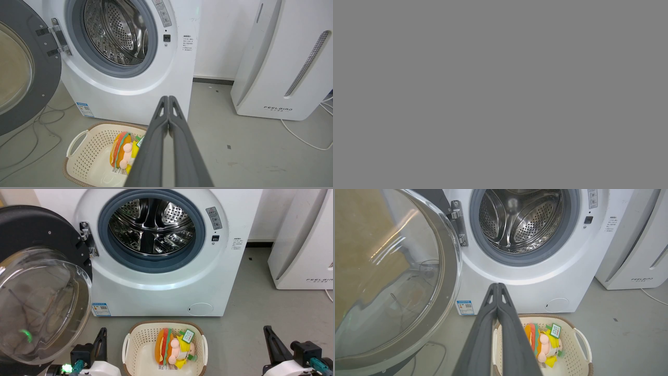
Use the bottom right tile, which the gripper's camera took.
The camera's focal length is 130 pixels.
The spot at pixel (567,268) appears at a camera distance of 48.4 cm.
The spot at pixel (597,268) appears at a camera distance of 48.3 cm.
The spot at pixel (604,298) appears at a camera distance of 76.1 cm.
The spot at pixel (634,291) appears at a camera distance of 78.2 cm.
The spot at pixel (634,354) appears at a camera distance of 50.1 cm.
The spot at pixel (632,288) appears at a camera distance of 78.0 cm.
